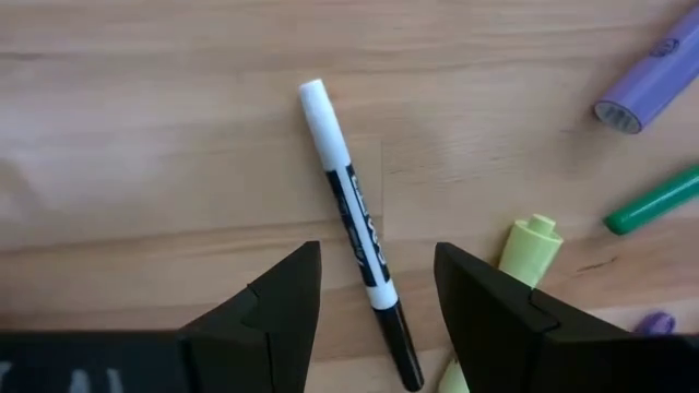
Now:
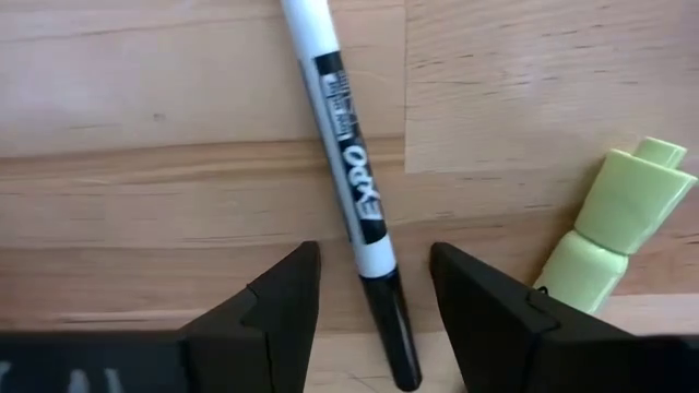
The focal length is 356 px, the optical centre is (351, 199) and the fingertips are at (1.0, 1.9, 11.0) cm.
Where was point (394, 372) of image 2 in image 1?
[403, 381]
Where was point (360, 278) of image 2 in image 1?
[374, 311]
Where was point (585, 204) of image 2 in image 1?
[503, 257]
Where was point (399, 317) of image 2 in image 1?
[404, 336]
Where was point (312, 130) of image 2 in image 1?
[330, 213]
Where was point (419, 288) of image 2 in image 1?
[418, 318]
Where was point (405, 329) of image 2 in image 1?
[409, 346]
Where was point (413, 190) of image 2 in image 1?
[392, 251]
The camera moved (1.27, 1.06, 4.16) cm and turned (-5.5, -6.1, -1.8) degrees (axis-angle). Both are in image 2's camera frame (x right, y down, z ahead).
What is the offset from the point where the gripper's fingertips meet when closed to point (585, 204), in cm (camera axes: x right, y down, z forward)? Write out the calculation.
Same point in image 1: (503, 257)
Lens distortion: small
With the camera's turn undone = (503, 257) rotated by (5.5, 6.1, 1.8) degrees = (546, 230)
Shift in x = 546 - 585 = -39 px
Pixels from centre = 546 - 351 = 195 px
Depth = (focal length * move right - pixels from centre * move ahead) / shift = (356 * 1.27 - 195 * 4.16) / (-39) = (452.12 - 811.2) / (-39) = -359.08 / (-39) = 9.2 cm
Right of the camera = (x - centre x) * depth / focal length = (585 - 351) * 9.2 / 356 = 6.0 cm
Down from the camera = (y - centre y) * depth / focal length = (204 - 199) * 9.2 / 356 = 0.1 cm
From the fingertips = (right, down, depth) - fingertips = (6.0, 0.1, 9.2) - (1.0, 1.9, 11.0) = (5.0, -1.8, -1.8) cm
If I closed now, would that point be between the fingertips? no
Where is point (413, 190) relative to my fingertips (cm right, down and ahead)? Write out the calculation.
Same point in image 1: (392, 251)
Lens distortion: small
With the camera's turn undone = (392, 251) rotated by (5.5, 6.1, 1.8) degrees = (429, 219)
Shift in y = 219 - 190 = 29 px
Pixels from centre = 219 - 199 = 20 px
Depth = (focal length * move down - pixels from centre * move ahead) / shift = (356 * 1.06 - 20 * 4.16) / 29 = (377.36 - 83.2) / 29 = 294.16 / 29 = 10.1 cm
Right of the camera = (x - centre x) * depth / focal length = (413 - 351) * 10.1 / 356 = 1.8 cm
Down from the camera = (y - centre y) * depth / focal length = (190 - 199) * 10.1 / 356 = -0.3 cm
From the fingertips = (right, down, depth) - fingertips = (1.8, -0.3, 10.1) - (1.0, 1.9, 11.0) = (0.8, -2.2, -0.9) cm
If I closed now, would that point be between the fingertips? no
